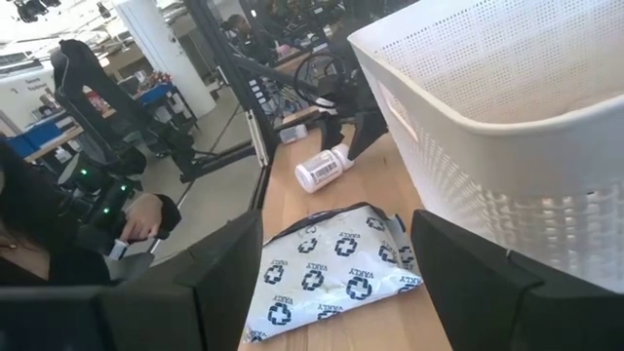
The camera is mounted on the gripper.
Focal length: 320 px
The estimated depth of point (458, 266) from the camera is 3.1 inches.
Point (16, 316) and point (280, 122) differ in depth, and the closer of them is point (16, 316).
Measured from the camera, point (617, 253) is 3.8 inches away.
The distance separating point (33, 138) and point (285, 334) is roughly 146.6 inches.
From the camera's viewpoint, the closer of point (285, 334) and point (33, 138) is point (285, 334).
In the real scene, point (617, 253) and point (458, 266) are separated by 2.4 inches, point to point.
The segment joining point (163, 139) and point (280, 122) has a length of 12.5 inches.
Seen from the camera, point (163, 139) lies at a depth of 32.9 inches.
